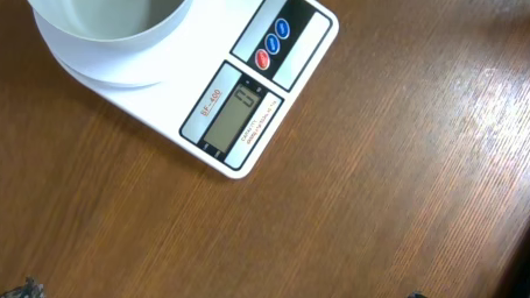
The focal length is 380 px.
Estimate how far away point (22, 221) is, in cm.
31.0
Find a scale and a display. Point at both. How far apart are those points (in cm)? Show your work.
Scale: pixel (209, 85), depth ≈ 28.9 cm
Display: pixel (240, 105), depth ≈ 29.2 cm
Gap across the image ≈ 2.8 cm
Depth gap = 29.2 - 28.9 = 0.3 cm
Total distance = √(gap across the image² + depth gap²) = √(2.8² + 0.3²) = 2.8 cm
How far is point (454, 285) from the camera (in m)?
0.30
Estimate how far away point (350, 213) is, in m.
0.30
